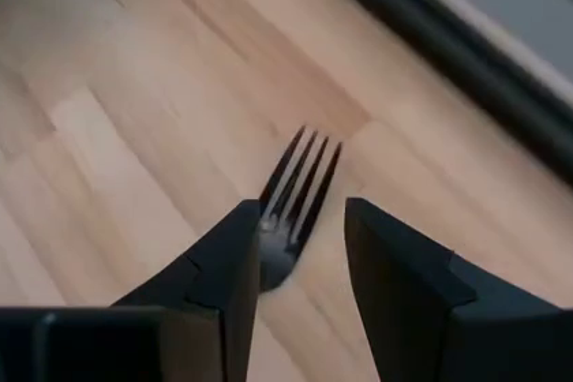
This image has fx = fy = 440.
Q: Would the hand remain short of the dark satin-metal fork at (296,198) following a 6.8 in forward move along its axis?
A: No.
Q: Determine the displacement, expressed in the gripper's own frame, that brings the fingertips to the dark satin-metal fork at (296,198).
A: Right: 0.1 in, down: 1.3 in, forward: 2.8 in.
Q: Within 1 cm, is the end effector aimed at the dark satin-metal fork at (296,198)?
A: No.
